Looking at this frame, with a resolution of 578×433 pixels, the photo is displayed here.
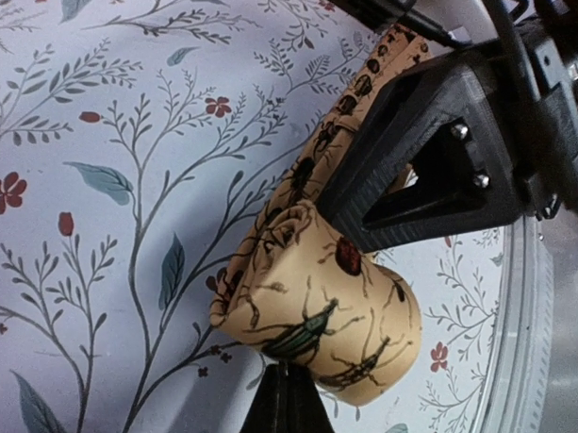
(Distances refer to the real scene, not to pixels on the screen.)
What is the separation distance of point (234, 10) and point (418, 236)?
18.4 centimetres

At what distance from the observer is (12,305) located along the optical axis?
0.265 ft

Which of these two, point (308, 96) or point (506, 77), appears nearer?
point (506, 77)

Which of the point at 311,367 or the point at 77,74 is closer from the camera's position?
the point at 311,367

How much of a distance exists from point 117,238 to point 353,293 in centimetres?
8.6

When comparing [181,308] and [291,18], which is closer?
[181,308]

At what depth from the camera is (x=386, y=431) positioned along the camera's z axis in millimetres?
130

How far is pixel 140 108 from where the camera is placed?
0.131 metres

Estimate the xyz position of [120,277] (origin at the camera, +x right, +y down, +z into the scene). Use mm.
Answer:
(-61, 22, 104)

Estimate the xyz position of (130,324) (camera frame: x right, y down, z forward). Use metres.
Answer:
(-0.056, 0.038, 0.100)

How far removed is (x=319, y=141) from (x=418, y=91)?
72mm

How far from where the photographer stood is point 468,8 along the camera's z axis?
0.094m

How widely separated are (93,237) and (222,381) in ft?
0.236

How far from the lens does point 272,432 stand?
0.060 meters

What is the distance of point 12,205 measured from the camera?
0.298ft

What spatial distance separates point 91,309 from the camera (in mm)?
95

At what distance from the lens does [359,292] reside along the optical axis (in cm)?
8.9

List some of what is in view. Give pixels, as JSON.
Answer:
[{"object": "tan tie", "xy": [313, 322]}]
